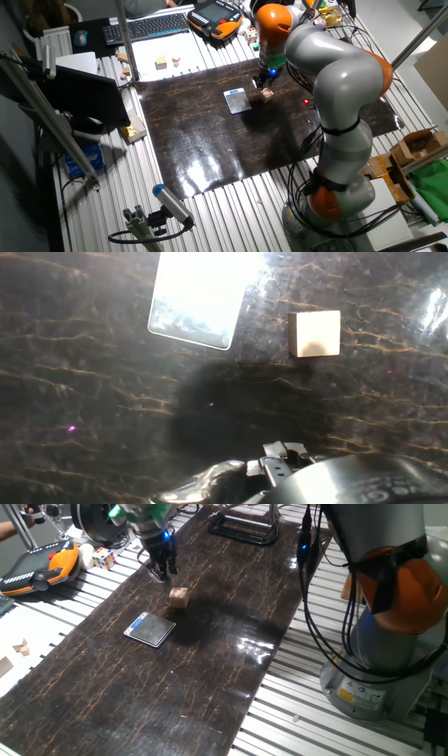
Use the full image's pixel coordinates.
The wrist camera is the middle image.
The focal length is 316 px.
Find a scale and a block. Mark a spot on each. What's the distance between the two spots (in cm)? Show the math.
Scale: pixel (199, 297), depth ≈ 39.3 cm
Block: pixel (313, 334), depth ≈ 36.2 cm
Difference in the image plane ≈ 14.2 cm
Depth difference = 39.3 - 36.2 = 3.1 cm
Distance = √(difference in the image plane² + depth difference²) = √(14.2² + 3.1²) = 14.5 cm
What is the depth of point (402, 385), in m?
0.423
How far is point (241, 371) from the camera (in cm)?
41.8
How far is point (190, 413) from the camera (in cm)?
42.6
